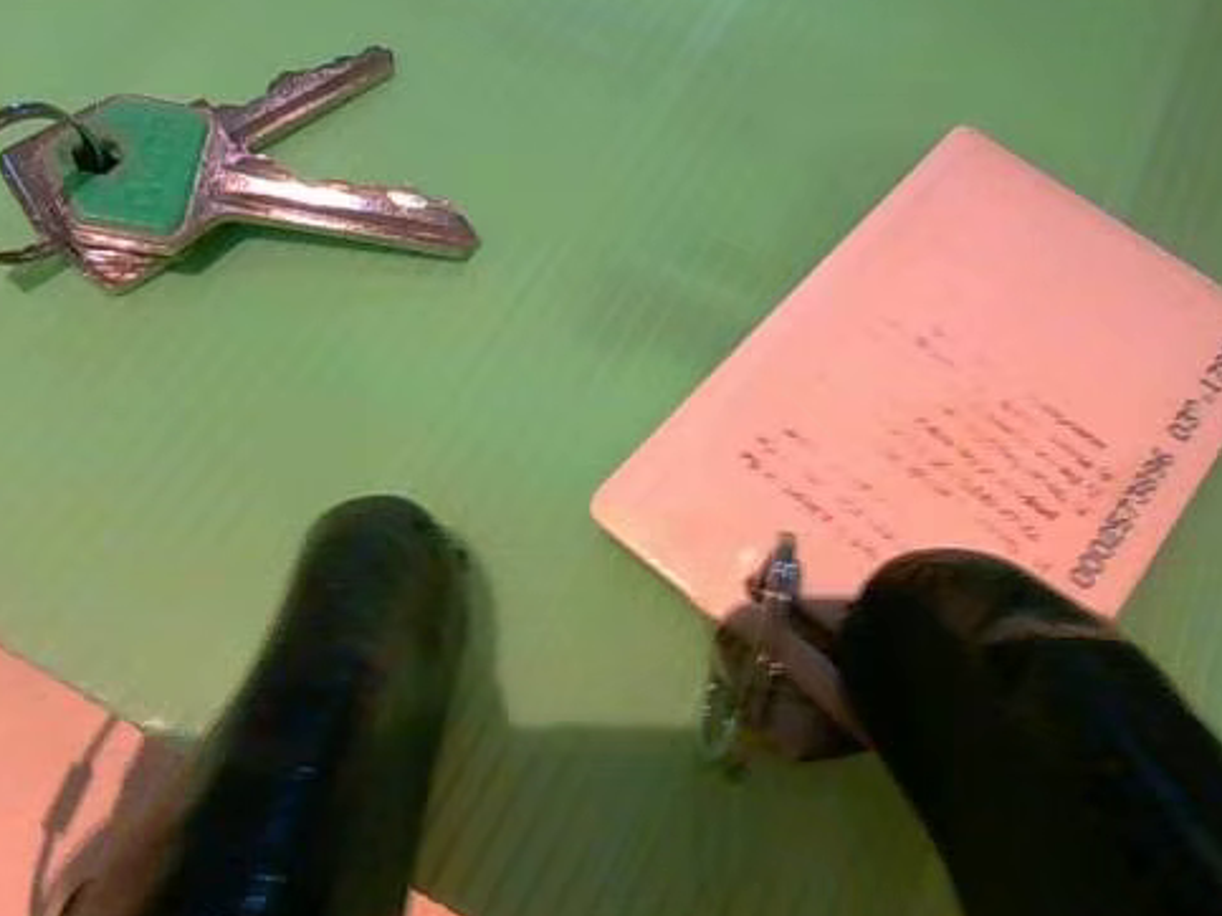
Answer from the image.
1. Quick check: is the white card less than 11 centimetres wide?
Yes
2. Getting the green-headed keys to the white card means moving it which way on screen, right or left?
Right
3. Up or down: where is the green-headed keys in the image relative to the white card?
Up
